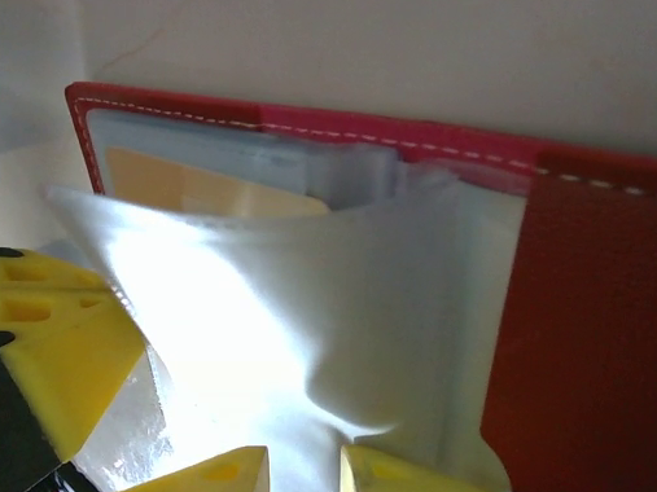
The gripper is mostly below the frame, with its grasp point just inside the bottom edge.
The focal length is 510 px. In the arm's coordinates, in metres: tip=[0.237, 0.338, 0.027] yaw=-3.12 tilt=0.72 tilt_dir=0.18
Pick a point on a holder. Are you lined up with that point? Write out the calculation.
Holder: pixel (613, 367)
Where the gripper would land if lowered straight down: (322, 455)
Error right in the image ≈ 0.037 m
Error up in the image ≈ 0.039 m
Image right, in the arm's axes = (cos(yaw), sin(yaw)) = (cos(-3.12), sin(-3.12)) = (-1.000, -0.022)
Image up, in the arm's axes = (-sin(yaw), cos(yaw)) = (0.022, -1.000)
Move = error right × image right + error up × image up = 0.037 × (-1.000, -0.022) + 0.039 × (0.022, -1.000) = (-0.036, -0.040) m
Target = tip + move = (0.237, 0.338) + (-0.036, -0.040) = (0.201, 0.298) m
Length of the move = √((-0.036)² + (-0.040)²) = 0.054 m
Lined up (within 0.02 m)? 0.054 ≥ 0.02, so no
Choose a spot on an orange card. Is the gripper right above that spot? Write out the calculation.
Orange card: pixel (198, 185)
Where the gripper would land if lowered straight down: (322, 455)
Error right in the image ≈ -0.031 m
Error up in the image ≈ 0.046 m
Image right, in the arm's axes = (cos(yaw), sin(yaw)) = (cos(-3.12), sin(-3.12)) = (-1.000, -0.022)
Image up, in the arm's axes = (-sin(yaw), cos(yaw)) = (0.022, -1.000)
Move = error right × image right + error up × image up = -0.031 × (-1.000, -0.022) + 0.046 × (0.022, -1.000) = (0.032, -0.045) m
Target = tip + move = (0.237, 0.338) + (0.032, -0.045) = (0.269, 0.293) m
Length of the move = √(0.032² + (-0.045)²) = 0.055 m
Lined up (within 0.02 m)? 0.055 ≥ 0.02, so no
